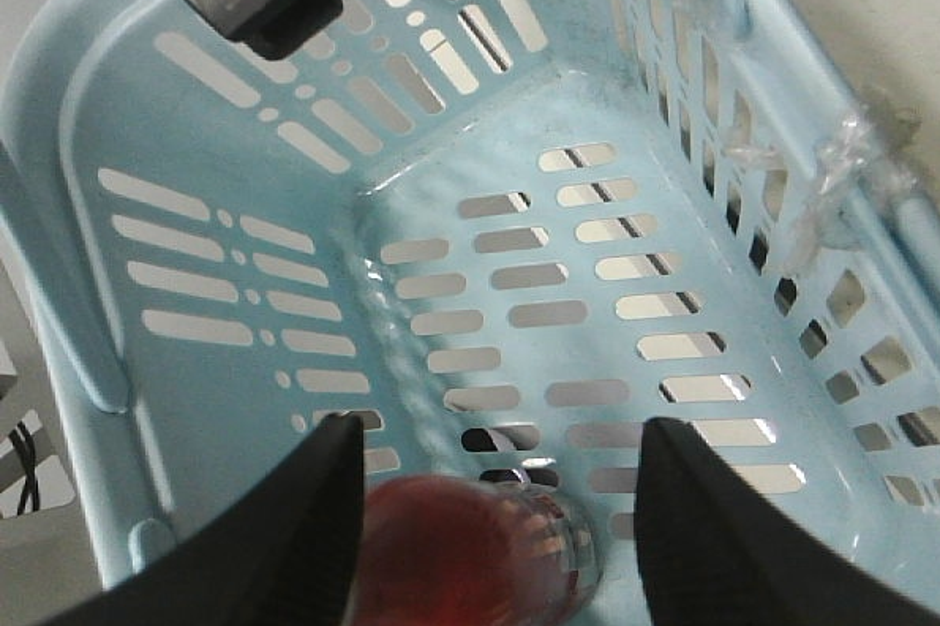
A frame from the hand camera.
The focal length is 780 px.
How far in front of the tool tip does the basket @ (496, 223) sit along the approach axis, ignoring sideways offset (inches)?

9.2

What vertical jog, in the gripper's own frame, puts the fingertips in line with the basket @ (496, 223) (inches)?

down: 1.2

